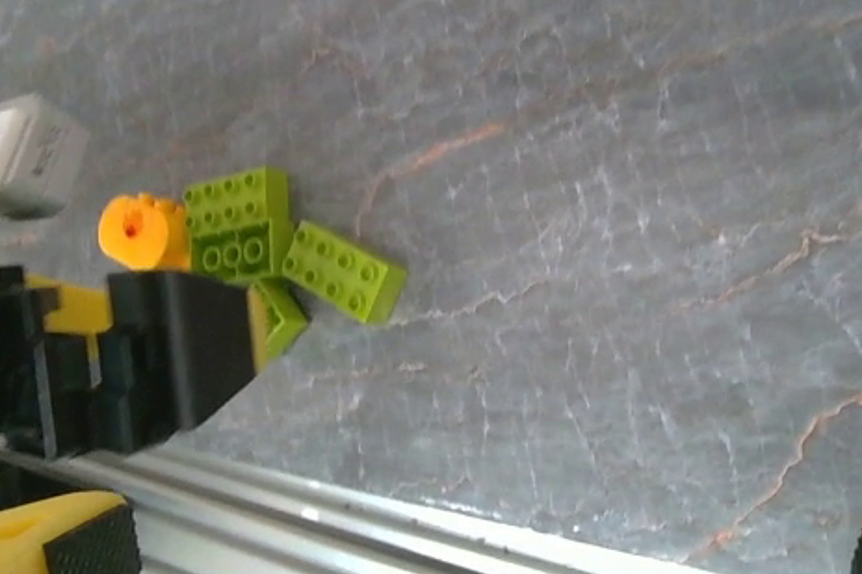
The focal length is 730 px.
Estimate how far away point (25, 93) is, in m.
0.555
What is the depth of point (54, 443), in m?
0.241
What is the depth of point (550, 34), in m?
0.359
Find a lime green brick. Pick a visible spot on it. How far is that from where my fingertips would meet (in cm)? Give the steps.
Where the fingertips would meet: at (495, 525), depth ≈ 9.3 cm
Lime green brick: at (285, 314), depth ≈ 38.9 cm
Forward = object depth - fingertip depth = 38.9 - 9.3 = 29.6 cm
Right of the fingertips ≈ -11.1 cm
Down from the fingertips ≈ -0.2 cm
Total distance = √(forward² + right² + down²) = √(29.6² + (-11.1)² + (-0.2)²) = 31.6 cm
